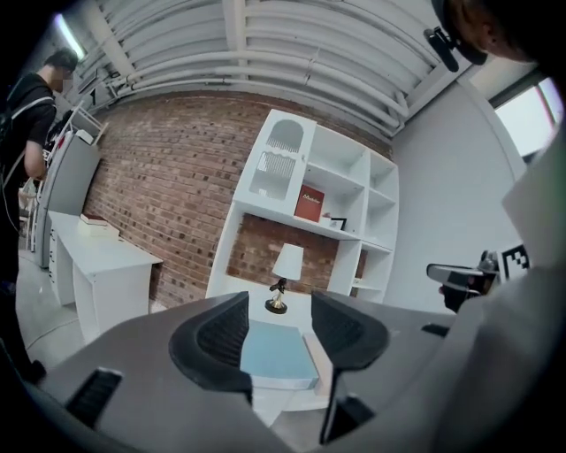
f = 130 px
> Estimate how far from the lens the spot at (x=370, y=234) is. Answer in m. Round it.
Close to 0.94 m.
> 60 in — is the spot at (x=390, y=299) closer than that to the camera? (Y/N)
Y
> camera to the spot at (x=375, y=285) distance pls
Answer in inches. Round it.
The camera is 29 in from the spot at (x=375, y=285).
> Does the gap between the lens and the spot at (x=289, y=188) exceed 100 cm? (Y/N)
N
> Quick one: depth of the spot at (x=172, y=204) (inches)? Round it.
The depth is 35 in.
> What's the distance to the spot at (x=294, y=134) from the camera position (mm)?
I'd estimate 699 mm.
